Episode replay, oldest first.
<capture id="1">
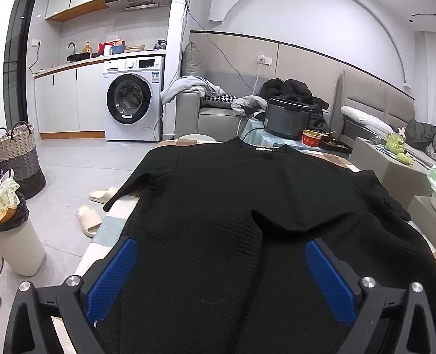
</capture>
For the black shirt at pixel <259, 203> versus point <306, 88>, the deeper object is point <306, 88>.
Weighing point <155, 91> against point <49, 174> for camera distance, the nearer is point <49, 174>.
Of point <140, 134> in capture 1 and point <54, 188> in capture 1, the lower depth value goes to point <54, 188> in capture 1.
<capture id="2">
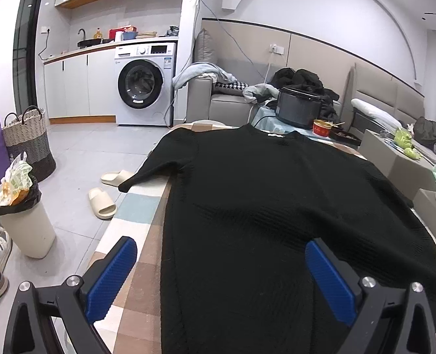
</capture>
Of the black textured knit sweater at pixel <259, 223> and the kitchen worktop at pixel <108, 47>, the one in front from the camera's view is the black textured knit sweater.
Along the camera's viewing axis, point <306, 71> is 206 cm out.
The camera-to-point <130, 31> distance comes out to 187 cm.
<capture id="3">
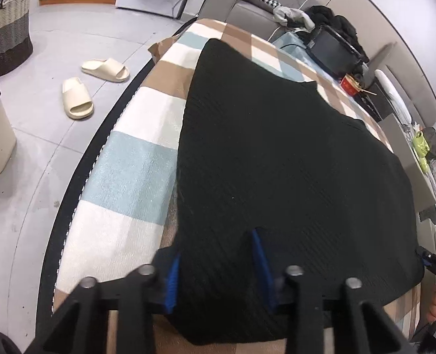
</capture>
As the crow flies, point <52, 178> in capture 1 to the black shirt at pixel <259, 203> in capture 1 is 187 cm.
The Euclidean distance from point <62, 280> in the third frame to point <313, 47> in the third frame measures 127 cm.
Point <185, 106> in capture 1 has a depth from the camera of 171 cm.
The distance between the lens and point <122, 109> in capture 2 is 218 cm.
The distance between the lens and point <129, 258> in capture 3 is 12 cm.
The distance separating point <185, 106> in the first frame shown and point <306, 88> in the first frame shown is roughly 148 cm.
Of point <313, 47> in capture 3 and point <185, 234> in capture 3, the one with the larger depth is point <313, 47> in capture 3.
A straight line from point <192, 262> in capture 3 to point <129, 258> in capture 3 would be 5 cm long.
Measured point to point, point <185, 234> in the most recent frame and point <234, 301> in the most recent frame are 5 cm apart.
